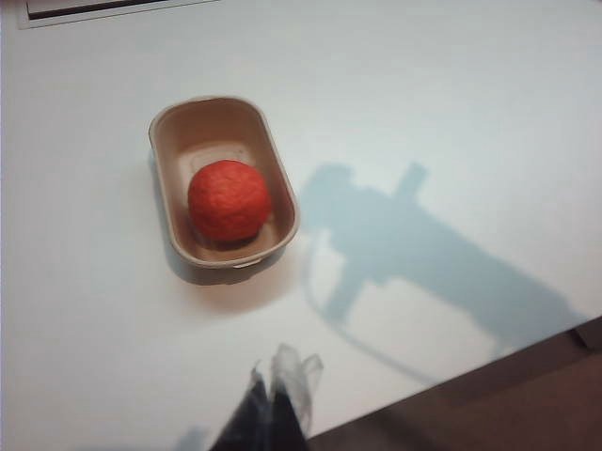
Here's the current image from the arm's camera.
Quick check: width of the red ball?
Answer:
approx. 72 millimeters
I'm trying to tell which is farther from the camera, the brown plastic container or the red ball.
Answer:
the brown plastic container
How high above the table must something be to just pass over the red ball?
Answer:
approx. 75 millimeters
